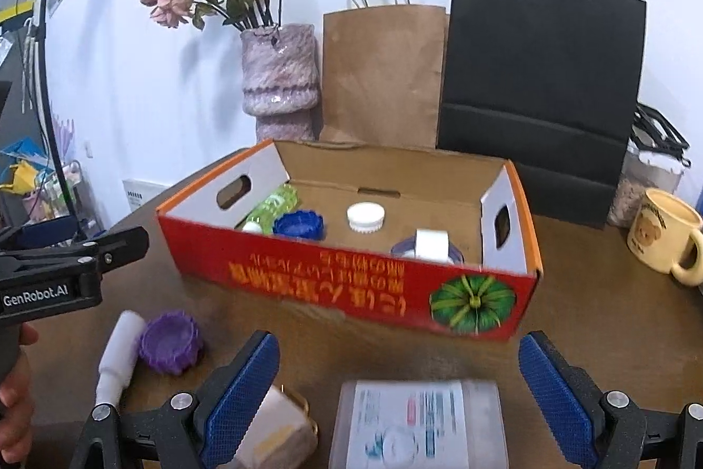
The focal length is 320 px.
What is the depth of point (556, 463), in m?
0.146
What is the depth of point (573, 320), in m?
0.250
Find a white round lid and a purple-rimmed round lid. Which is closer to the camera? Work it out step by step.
White round lid: at (365, 218), depth ≈ 34.5 cm
Purple-rimmed round lid: at (169, 344), depth ≈ 18.6 cm
Compare the depths: 18.6 < 34.5
Answer: purple-rimmed round lid
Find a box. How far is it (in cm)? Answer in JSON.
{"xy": [470, 196], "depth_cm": 40.5}
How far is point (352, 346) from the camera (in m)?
0.225
